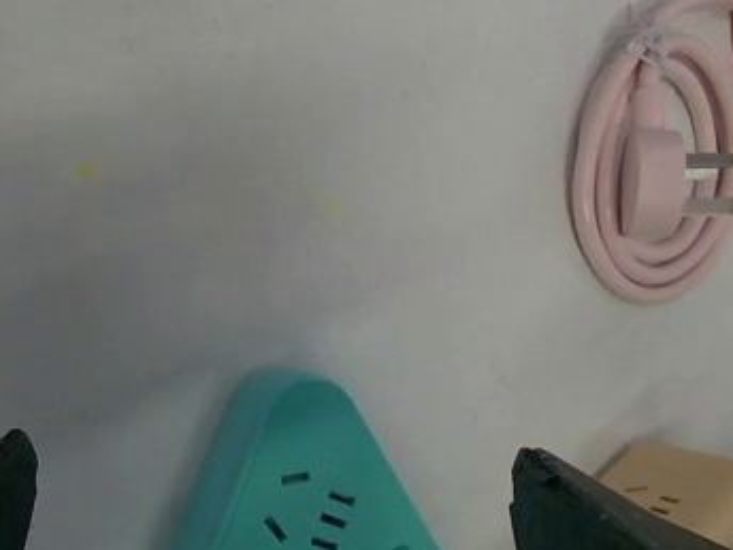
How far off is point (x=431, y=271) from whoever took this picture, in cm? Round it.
27 cm
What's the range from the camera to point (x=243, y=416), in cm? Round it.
22 cm
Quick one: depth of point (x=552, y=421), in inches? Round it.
12 in
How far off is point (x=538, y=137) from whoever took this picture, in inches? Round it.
12 in
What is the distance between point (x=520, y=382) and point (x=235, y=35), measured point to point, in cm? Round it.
15 cm
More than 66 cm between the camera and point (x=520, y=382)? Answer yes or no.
No
